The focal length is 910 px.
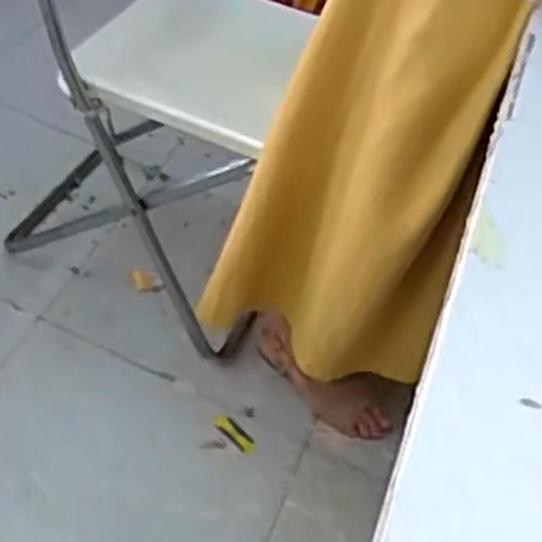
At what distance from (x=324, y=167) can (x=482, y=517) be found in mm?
667

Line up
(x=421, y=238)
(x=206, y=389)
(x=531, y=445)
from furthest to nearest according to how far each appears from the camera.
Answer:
(x=206, y=389) → (x=421, y=238) → (x=531, y=445)

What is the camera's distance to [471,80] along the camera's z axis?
0.96m

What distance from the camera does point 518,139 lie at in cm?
72.9

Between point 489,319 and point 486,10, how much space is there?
0.45m

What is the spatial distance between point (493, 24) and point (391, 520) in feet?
2.00

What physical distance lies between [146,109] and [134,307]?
0.39m

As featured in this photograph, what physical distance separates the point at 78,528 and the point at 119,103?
53.0cm

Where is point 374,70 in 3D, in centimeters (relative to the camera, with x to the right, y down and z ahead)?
(11.1, -21.9, 100.4)

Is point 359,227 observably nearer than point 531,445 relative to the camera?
No

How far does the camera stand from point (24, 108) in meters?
1.64

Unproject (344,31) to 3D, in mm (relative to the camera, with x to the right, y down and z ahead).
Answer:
(80, -263, 1002)

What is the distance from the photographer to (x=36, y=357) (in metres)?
1.31

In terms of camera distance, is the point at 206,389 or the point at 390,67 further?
the point at 206,389

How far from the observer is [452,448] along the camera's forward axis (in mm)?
494

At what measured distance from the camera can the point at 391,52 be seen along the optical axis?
97.6 centimetres

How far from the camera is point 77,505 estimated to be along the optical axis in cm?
116.4

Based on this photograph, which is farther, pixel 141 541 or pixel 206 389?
pixel 206 389

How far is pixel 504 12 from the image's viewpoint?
0.91 meters

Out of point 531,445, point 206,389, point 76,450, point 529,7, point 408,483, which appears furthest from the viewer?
point 206,389

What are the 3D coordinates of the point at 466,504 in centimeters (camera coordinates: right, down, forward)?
(9.4, 11.3, 47.6)

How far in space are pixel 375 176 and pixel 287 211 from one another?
0.432 feet

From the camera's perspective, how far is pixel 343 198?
109.7 cm
